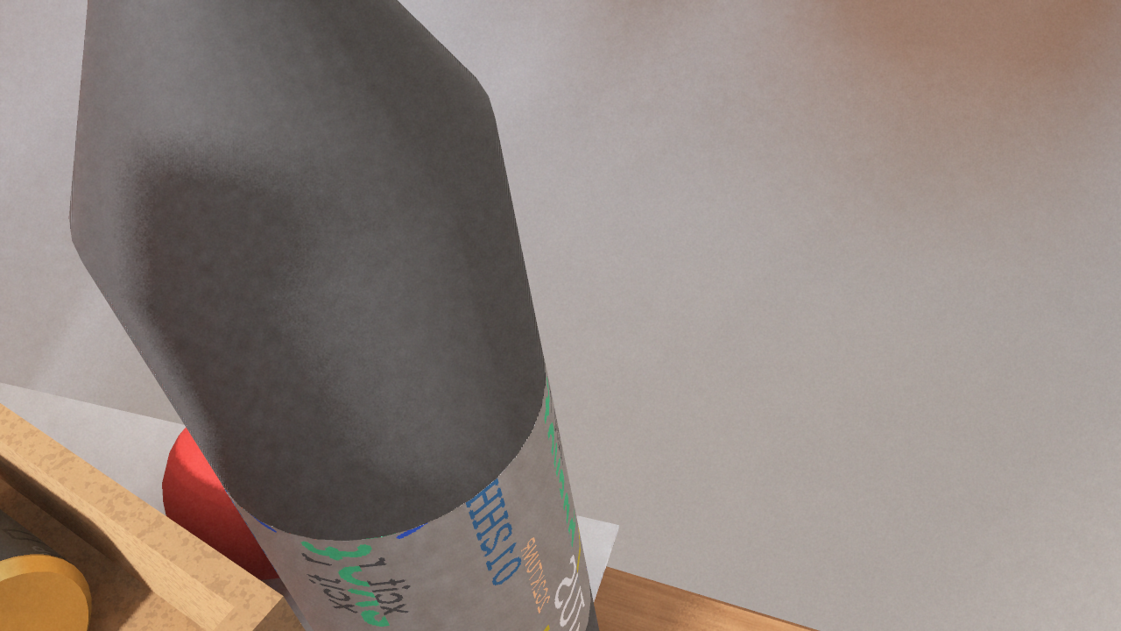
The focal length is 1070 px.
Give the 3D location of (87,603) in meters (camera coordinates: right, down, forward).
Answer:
(-0.172, 0.105, 0.390)

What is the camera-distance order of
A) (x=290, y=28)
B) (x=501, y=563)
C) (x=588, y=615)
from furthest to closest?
(x=588, y=615) > (x=501, y=563) > (x=290, y=28)

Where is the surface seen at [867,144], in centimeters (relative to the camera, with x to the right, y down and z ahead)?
(42.1, -23.5, 147.2)

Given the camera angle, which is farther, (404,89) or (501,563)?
(501,563)

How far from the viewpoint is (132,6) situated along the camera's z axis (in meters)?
0.174

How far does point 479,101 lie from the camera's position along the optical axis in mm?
217

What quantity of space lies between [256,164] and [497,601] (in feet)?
0.488

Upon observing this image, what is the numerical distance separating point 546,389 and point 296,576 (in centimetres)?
7.9

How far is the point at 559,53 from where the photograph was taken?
1.709m

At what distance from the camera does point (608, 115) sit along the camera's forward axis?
158.5 centimetres

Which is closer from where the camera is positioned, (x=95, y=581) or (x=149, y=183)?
(x=149, y=183)

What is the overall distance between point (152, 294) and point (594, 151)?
53.72 inches

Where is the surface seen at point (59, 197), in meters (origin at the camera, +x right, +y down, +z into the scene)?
(-0.751, -0.177, 1.610)

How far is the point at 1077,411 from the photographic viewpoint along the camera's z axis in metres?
1.141

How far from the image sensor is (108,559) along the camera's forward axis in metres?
0.434

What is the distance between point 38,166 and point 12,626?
148.5cm

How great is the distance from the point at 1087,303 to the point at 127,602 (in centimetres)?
113.6

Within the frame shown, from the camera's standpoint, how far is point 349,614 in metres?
0.277

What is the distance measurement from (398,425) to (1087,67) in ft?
5.140

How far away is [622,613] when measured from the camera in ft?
1.301

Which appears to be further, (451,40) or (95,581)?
(451,40)

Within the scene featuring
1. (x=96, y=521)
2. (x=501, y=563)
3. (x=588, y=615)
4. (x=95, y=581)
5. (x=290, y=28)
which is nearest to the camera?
(x=290, y=28)

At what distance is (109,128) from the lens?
186mm
